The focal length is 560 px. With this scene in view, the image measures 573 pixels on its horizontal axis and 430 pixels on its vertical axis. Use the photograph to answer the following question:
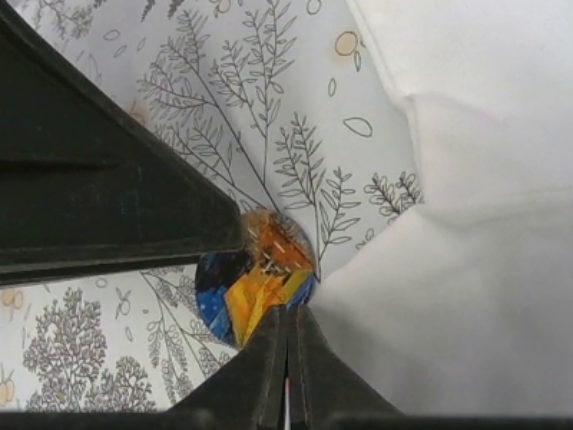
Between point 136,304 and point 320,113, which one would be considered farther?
point 136,304

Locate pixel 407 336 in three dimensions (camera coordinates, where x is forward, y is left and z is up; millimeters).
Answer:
(141, -31, -31)

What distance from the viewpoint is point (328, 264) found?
0.541 feet

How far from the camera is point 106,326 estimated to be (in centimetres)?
22.1

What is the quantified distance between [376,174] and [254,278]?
48 mm

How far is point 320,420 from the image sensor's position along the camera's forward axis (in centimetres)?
7.3

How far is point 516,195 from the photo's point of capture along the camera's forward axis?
0.448 feet

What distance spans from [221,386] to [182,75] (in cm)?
16.4

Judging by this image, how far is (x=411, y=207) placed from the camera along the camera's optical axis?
0.502 ft

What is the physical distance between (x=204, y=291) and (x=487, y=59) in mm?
108

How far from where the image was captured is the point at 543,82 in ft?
0.456

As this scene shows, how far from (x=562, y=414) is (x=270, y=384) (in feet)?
0.234

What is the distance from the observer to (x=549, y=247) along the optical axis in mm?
129

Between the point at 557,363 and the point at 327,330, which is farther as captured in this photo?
the point at 327,330

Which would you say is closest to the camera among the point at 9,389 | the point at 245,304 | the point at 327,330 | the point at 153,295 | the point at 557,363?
the point at 557,363

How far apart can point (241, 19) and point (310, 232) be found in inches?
3.59

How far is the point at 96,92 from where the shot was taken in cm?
13.4

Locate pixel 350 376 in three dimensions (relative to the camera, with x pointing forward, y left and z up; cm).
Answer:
(9.4, -1.1, -2.7)

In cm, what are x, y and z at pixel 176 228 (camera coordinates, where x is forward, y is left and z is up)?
(13.9, 2.7, -0.3)

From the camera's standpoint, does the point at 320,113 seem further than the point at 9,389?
No

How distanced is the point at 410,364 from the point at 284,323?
3.7cm

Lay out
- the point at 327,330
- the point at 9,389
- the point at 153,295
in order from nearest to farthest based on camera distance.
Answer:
the point at 327,330, the point at 153,295, the point at 9,389

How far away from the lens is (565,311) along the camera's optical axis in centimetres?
12.4
